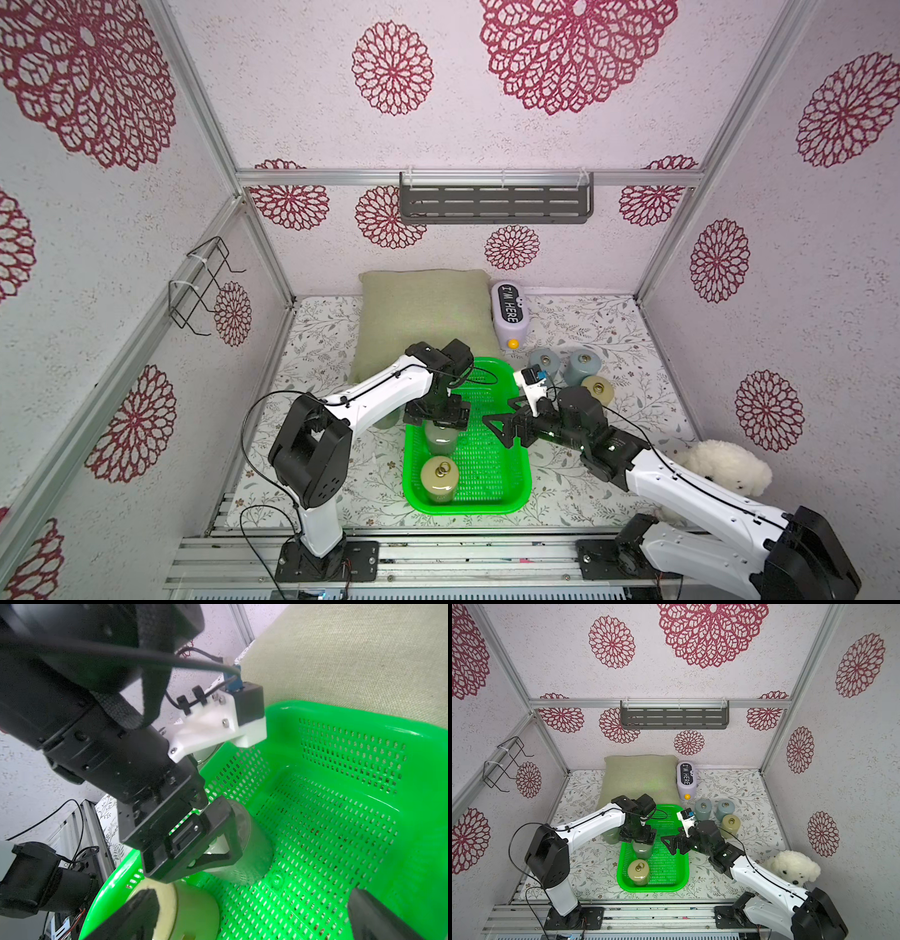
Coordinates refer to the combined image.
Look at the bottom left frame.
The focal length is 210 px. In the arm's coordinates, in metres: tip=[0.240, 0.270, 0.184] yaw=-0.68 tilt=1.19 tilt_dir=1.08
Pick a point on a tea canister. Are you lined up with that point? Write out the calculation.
Tea canister: at (256, 850)
Going straight down, the gripper lands at: (323, 938)
Gap right in the image ~ -0.050 m
Gap up in the image ~ 0.076 m
Image right, in the arm's axes = (cos(yaw), sin(yaw)) = (cos(-0.68), sin(-0.68)) = (0.778, -0.629)
Image up, in the arm's axes = (-sin(yaw), cos(yaw)) = (0.629, 0.778)
Move = gap right * image right + gap up * image up = -0.050 * (0.778, -0.629) + 0.076 * (0.629, 0.778) = (0.009, 0.091) m
New position = tip + move = (0.240, 0.270) + (0.009, 0.091) = (0.249, 0.361) m
Length of the move = sqrt(0.009**2 + 0.091**2) = 0.091 m
Lined up (within 0.02 m)? 0.091 >= 0.02, so no
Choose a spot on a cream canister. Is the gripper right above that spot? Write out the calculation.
Cream canister: at (190, 921)
Going straight down, the gripper lands at: (323, 938)
Gap right in the image ~ -0.125 m
Gap up in the image ~ 0.012 m
Image right, in the arm's axes = (cos(yaw), sin(yaw)) = (cos(-0.68), sin(-0.68)) = (0.778, -0.629)
Image up, in the arm's axes = (-sin(yaw), cos(yaw)) = (0.629, 0.778)
Move = gap right * image right + gap up * image up = -0.125 * (0.778, -0.629) + 0.012 * (0.629, 0.778) = (-0.090, 0.088) m
New position = tip + move = (0.240, 0.270) + (-0.090, 0.088) = (0.150, 0.358) m
Length of the move = sqrt((-0.090)**2 + 0.088**2) = 0.126 m
Lined up (within 0.02 m)? 0.126 >= 0.02, so no
